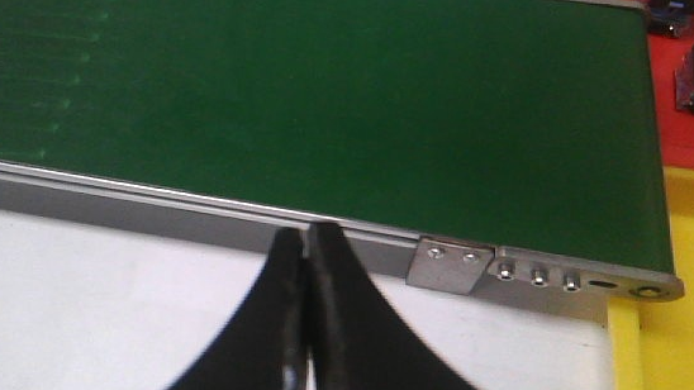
Operator: Would the yellow tray at pixel (662,339) remain out ahead of the end effector after it moves 0.26 m forward? Return a boolean.
Robot: false
Operator: Which direction and how far sideways to align the fingertips with the yellow tray at pixel (662,339)? Give it in m. A rough figure will do.
Robot: 0.18 m right
Operator: What up/down adjustment of the end effector, in its own frame, centers it on the yellow tray at pixel (662,339)? Give it in m. A rough figure will do.
Robot: 0.15 m down
